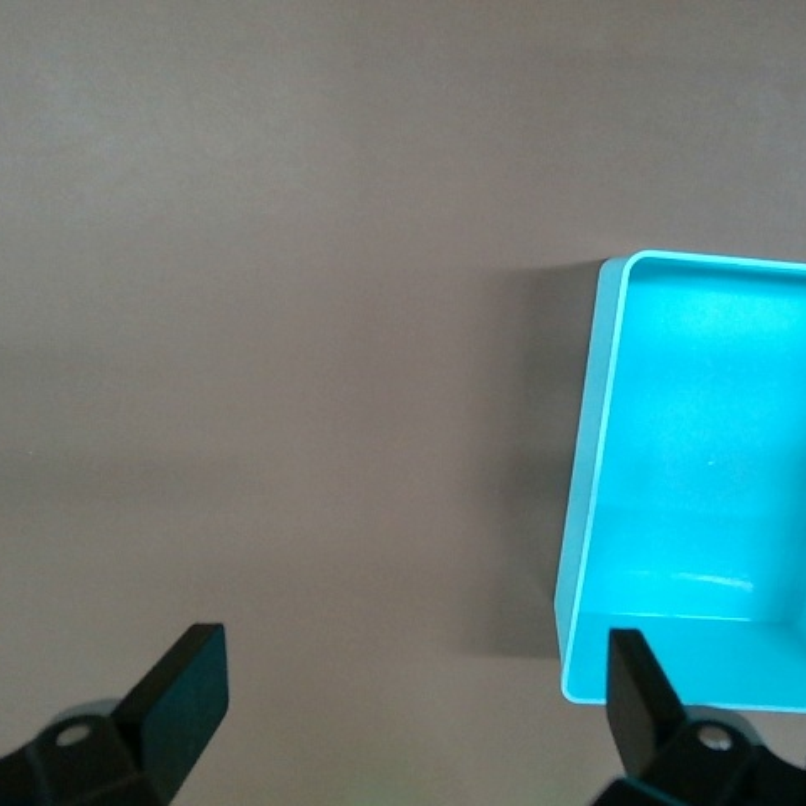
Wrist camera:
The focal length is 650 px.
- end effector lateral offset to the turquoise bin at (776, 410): Right: 0.263 m
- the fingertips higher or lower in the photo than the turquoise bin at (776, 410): Lower
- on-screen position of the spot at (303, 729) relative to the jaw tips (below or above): Below
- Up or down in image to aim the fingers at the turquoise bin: Up
